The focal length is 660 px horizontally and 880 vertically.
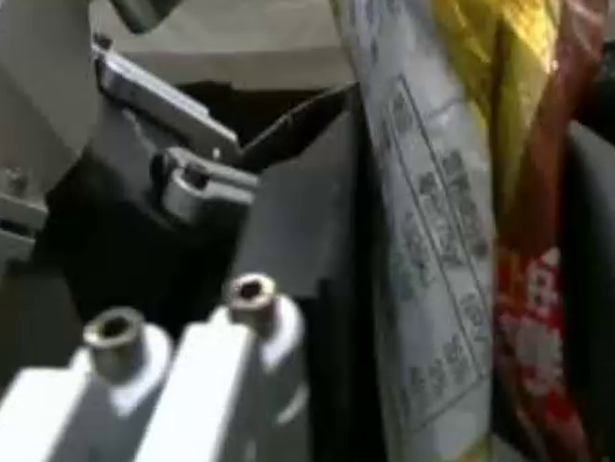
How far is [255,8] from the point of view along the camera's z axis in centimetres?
62.4

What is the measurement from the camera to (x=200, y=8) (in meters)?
0.622

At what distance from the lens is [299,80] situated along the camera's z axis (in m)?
0.662

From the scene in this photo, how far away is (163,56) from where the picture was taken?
63.8 cm
